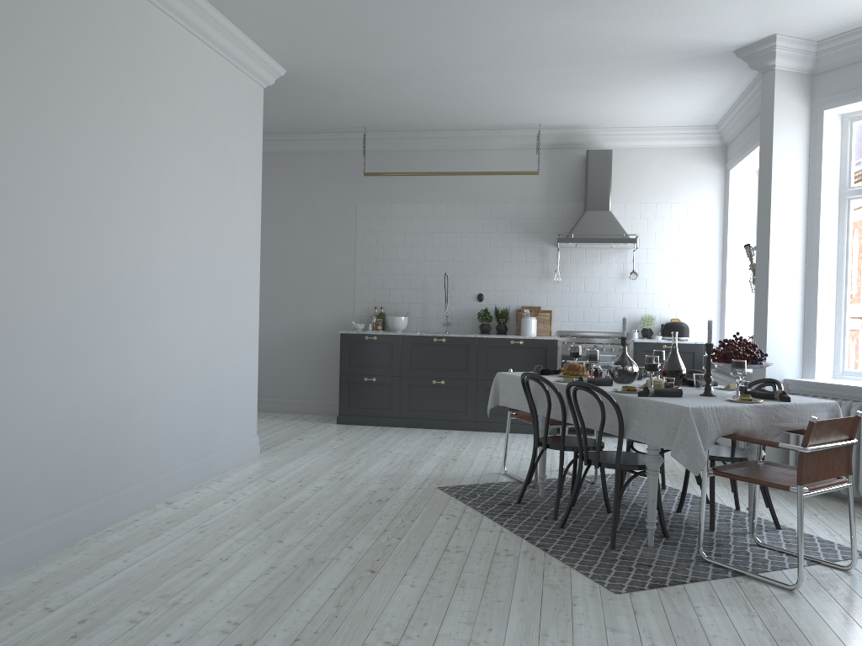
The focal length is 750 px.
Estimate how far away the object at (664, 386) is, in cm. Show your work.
Opposite edges: (640, 387), (681, 387)
Physical span ≈ 25.3 cm
Span in the image = 681 - 640 = 41 px
Distance = focal length × physical span / span in the image = 750 × 25.3 / 41 = 462.8 cm
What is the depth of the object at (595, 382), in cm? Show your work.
Opposite edges: (577, 380), (612, 379)
Physical span ≈ 22.3 cm
Span in the image = √((612 - 577)² + (380 - 379)²) = 35 px
Distance = focal length × physical span / span in the image = 750 × 22.3 / 35 = 477.9 cm
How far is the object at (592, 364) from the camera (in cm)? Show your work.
Opposite edges: (591, 349), (594, 377)
Physical span ≈ 18.8 cm
Span in the image = √((594 - 591)² + (377 - 349)²) = 28 px
Distance = focal length × physical span / span in the image = 750 × 18.8 / 28 = 503.6 cm
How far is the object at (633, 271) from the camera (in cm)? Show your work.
Opposite edges: (634, 248), (634, 280)
Physical span ≈ 35.7 cm
Span in the image = 280 - 248 = 32 px
Distance = focal length × physical span / span in the image = 750 × 35.7 / 32 = 836.7 cm
